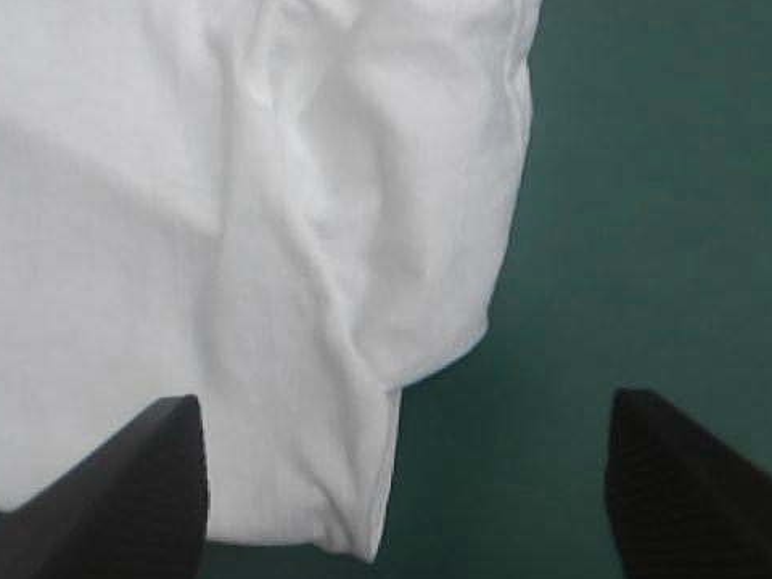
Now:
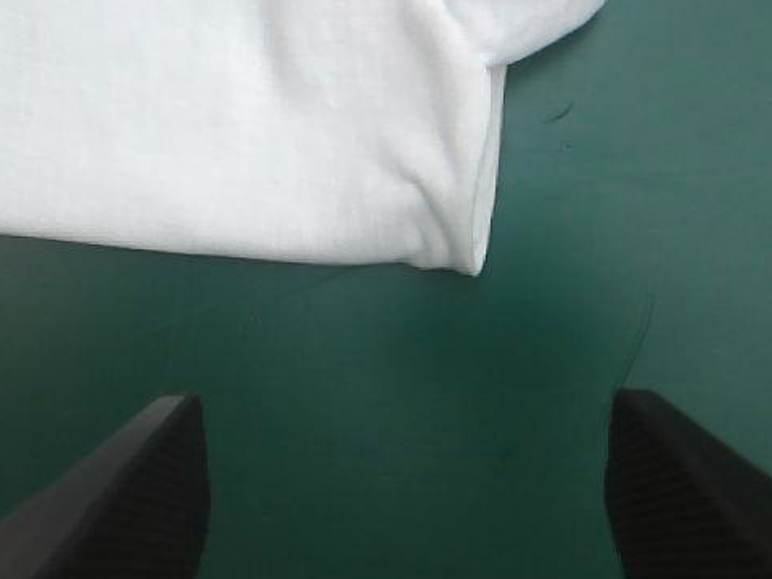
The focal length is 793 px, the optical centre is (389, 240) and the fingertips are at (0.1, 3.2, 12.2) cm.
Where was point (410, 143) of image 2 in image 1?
[319, 450]
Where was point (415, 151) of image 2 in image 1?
[323, 459]
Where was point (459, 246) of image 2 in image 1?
[356, 541]
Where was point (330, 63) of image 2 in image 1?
[252, 367]
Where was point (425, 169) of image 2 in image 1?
[330, 476]
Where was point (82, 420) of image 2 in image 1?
out of view
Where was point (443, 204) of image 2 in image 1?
[344, 509]
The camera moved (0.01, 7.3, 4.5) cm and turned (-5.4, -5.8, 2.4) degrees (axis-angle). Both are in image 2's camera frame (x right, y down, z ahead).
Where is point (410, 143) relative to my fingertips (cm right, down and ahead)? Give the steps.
Same point in image 1: (319, 450)
Lens distortion: small
With the camera's turn undone = (319, 450) rotated by (5.4, 5.8, -2.4) degrees = (407, 372)
Shift in y = 372 - 143 = 229 px
Pixels from centre = 372 - 240 = 132 px
Depth = (focal length * move down - pixels from centre * move ahead) / shift = (793 * 7.3 - 132 * 4.5) / 229 = (5788.9 - 594) / 229 = 5194.9 / 229 = 22.7 cm
Right of the camera = (x - centre x) * depth / focal length = (410 - 389) * 22.7 / 793 = 0.6 cm
Down from the camera = (y - centre y) * depth / focal length = (143 - 240) * 22.7 / 793 = -2.8 cm
From the fingertips = (right, down, depth) - fingertips = (0.6, -2.8, 22.7) - (0.1, 3.2, 12.2) = (0.5, -6.0, 10.5) cm
Between the fingers? no
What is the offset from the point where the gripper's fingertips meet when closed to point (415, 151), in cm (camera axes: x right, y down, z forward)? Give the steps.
Same point in image 1: (323, 459)
Lens distortion: small
With the camera's turn undone = (323, 459) rotated by (5.4, 5.8, -2.4) degrees = (411, 381)
Shift in y = 381 - 151 = 230 px
Pixels from centre = 381 - 240 = 141 px
Depth = (focal length * move down - pixels from centre * move ahead) / shift = (793 * 7.3 - 141 * 4.5) / 230 = (5788.9 - 634.5) / 230 = 5154.4 / 230 = 22.4 cm
Right of the camera = (x - centre x) * depth / focal length = (415 - 389) * 22.4 / 793 = 0.7 cm
Down from the camera = (y - centre y) * depth / focal length = (151 - 240) * 22.4 / 793 = -2.5 cm
From the fingertips = (right, down, depth) - fingertips = (0.7, -2.5, 22.4) - (0.1, 3.2, 12.2) = (0.6, -5.7, 10.2) cm
Between the fingers? no
